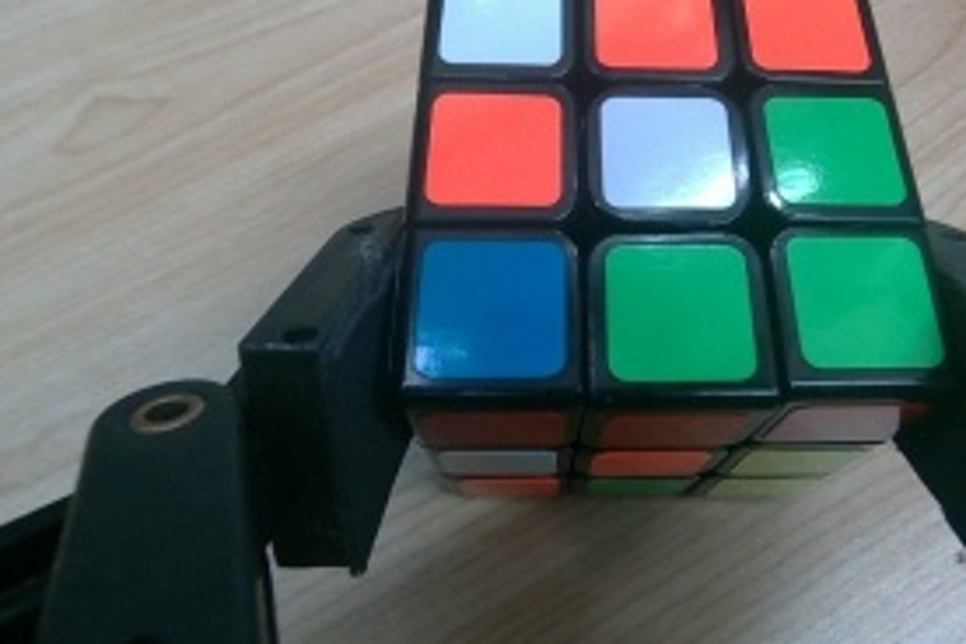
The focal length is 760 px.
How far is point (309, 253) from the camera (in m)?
0.14
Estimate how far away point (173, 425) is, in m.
0.06
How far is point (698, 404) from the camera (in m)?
0.07
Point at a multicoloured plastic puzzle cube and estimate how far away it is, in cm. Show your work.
Position in the image: (673, 341)
Edge pixels: (407, 232), (922, 232)
Apparent span = 922 - 407 = 515 px
Actual span ~ 5.2 cm
Depth = focal length * actual span / apparent span = 760 * 5.2 / 515 = 7.7 cm
